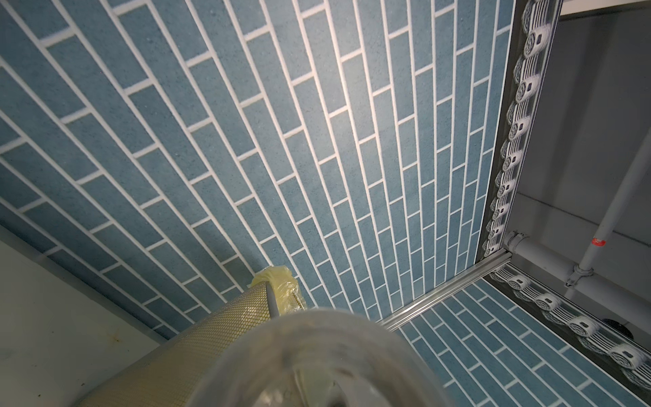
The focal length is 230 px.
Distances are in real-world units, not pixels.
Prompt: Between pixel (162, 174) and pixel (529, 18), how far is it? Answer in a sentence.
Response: Pixel (162, 174) lies at a distance from pixel (529, 18) of about 26.2 inches.

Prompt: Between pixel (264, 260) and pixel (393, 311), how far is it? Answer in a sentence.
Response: Pixel (264, 260) lies at a distance from pixel (393, 311) of about 19.7 inches.

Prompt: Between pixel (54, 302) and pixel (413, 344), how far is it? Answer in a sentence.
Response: Pixel (54, 302) lies at a distance from pixel (413, 344) of about 32.0 inches.

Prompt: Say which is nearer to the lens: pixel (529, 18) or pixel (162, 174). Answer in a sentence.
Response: Of pixel (529, 18) and pixel (162, 174), the lower depth value goes to pixel (162, 174).

